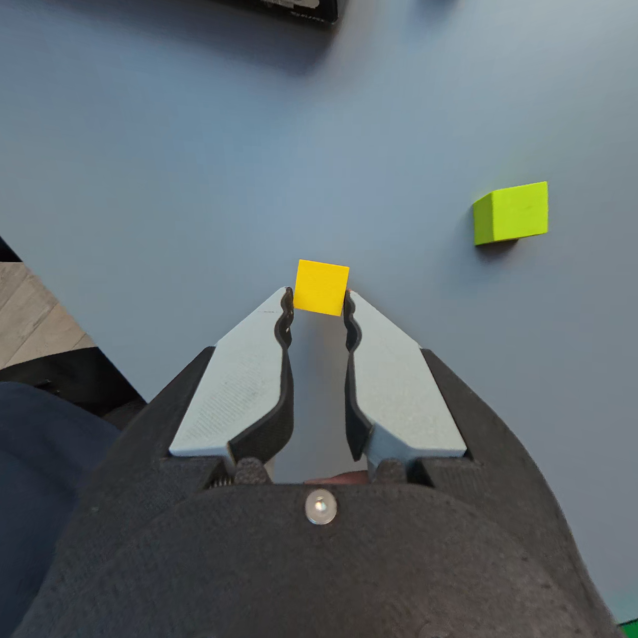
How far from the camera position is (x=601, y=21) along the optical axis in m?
0.143

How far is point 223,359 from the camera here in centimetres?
8.9

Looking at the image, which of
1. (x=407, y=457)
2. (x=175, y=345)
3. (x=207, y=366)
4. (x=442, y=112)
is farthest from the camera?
(x=175, y=345)

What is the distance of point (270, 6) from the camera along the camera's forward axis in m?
0.157

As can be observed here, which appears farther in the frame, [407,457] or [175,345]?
[175,345]

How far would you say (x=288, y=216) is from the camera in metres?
0.182

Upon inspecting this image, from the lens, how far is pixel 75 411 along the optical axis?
258 mm

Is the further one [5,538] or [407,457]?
[5,538]

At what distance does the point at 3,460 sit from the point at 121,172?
0.218 m

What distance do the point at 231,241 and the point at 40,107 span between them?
0.165m

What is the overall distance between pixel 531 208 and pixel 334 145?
117 mm

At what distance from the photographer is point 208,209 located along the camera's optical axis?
18.8cm

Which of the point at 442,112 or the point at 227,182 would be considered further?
the point at 227,182

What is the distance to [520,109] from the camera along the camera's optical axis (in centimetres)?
15.4

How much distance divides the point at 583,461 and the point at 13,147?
0.458m

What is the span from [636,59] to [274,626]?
271 mm

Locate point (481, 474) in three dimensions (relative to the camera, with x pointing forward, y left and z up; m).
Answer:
(0.059, -0.035, -0.033)

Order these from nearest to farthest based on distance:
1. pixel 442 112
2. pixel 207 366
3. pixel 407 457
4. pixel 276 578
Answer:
pixel 276 578 < pixel 407 457 < pixel 207 366 < pixel 442 112

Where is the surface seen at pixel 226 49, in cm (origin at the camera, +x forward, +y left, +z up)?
(16.9, 5.7, 16.8)

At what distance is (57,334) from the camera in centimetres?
115.1

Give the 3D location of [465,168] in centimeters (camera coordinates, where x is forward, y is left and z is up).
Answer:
(16.3, -8.8, 9.0)

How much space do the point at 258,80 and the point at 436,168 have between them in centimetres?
12.3

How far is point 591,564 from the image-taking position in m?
0.193
